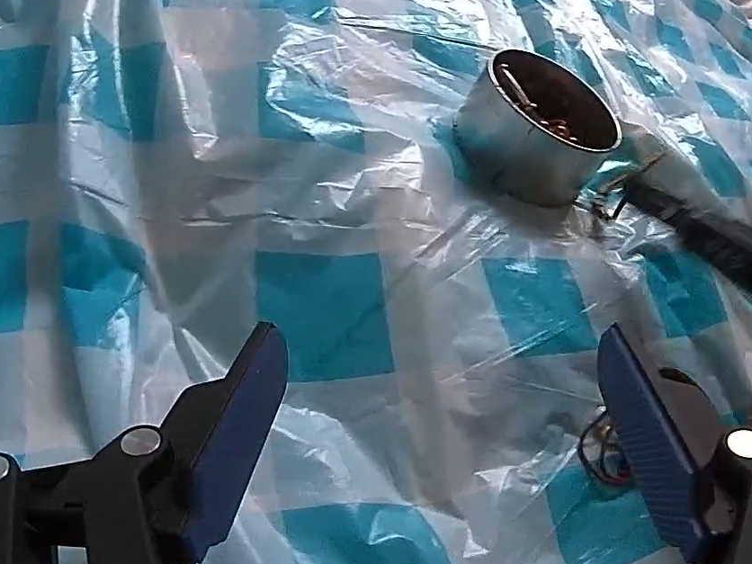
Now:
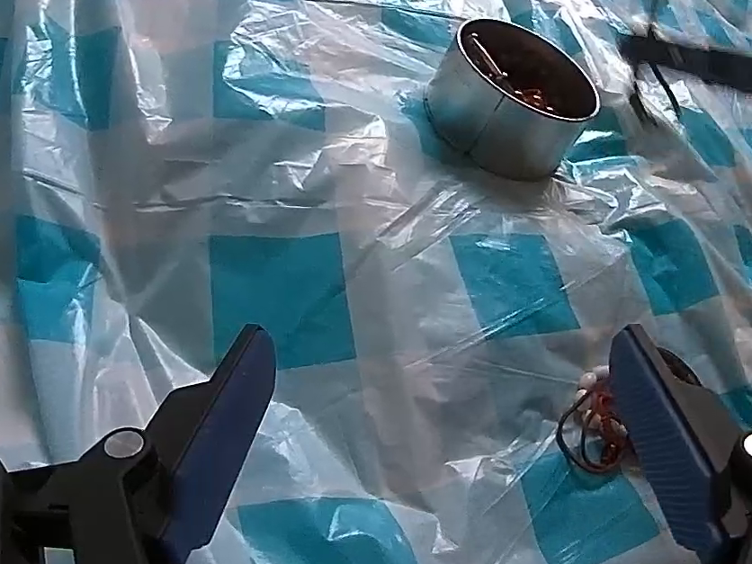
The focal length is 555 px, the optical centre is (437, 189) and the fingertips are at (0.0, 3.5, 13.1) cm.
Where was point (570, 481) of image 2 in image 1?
[589, 491]
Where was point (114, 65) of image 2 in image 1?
[159, 79]
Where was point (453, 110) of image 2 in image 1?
[482, 137]
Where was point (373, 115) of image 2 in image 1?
[409, 140]
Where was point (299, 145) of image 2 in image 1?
[341, 167]
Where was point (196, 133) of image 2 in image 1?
[242, 152]
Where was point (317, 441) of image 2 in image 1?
[355, 449]
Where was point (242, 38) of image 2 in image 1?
[283, 60]
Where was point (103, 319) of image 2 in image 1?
[148, 329]
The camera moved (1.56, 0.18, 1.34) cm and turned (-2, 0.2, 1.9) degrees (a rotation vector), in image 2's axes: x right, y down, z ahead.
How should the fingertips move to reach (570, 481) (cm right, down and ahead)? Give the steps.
In image 1: (589, 491)
Lens distortion: too large to triangulate
Depth by eye ≈ 20.8 cm
Right of the camera ≈ 5.6 cm
Down from the camera ≈ 12.4 cm
Offset = (right, down, depth) - fingertips = (5.6, 12.4, 20.8) - (0.0, 3.5, 13.1) = (5.6, 8.9, 7.7) cm
Would closing now pinch that exact spot? no
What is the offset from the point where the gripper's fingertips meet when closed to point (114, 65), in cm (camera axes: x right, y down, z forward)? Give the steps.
In image 1: (159, 79)
Lens distortion: too large to triangulate
Depth by eye ≈ 23.0 cm
Right of the camera ≈ -15.6 cm
Down from the camera ≈ -6.0 cm
Offset = (right, down, depth) - fingertips = (-15.6, -6.0, 23.0) - (0.0, 3.5, 13.1) = (-15.6, -9.5, 9.9) cm
Would closing now pinch that exact spot? no
